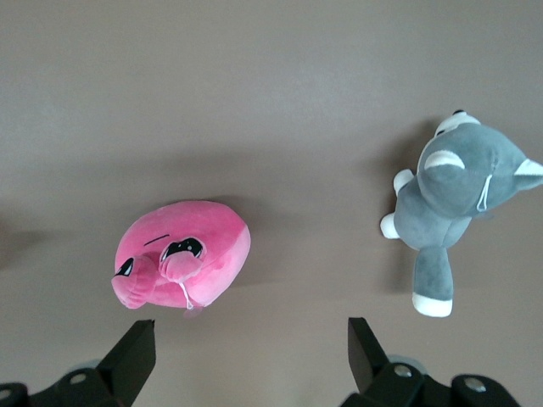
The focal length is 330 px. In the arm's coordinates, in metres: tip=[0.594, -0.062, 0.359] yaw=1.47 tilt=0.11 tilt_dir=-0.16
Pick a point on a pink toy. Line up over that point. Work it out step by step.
Pink toy: pixel (183, 252)
Where the gripper would land: (265, 190)
Offset right in the picture ≈ -0.084 m
Offset up in the picture ≈ -0.032 m
Picture right, in the arm's axes = (cos(yaw), sin(yaw)) = (cos(1.47), sin(1.47)) = (0.101, 0.995)
Picture up, in the arm's axes = (-sin(yaw), cos(yaw)) = (-0.995, 0.101)
Move = offset right * picture right + offset up * picture up = -0.084 * (0.101, 0.995) + (-0.032) * (-0.995, 0.101) = (0.023, -0.087) m
Target = tip + move = (0.594, -0.062) + (0.023, -0.087) = (0.617, -0.149) m
Distance to move = sqrt(0.023^2 + (-0.087)^2) = 0.090 m
Lined up to begin with (within 0.02 m)? 0.090 >= 0.02, so no
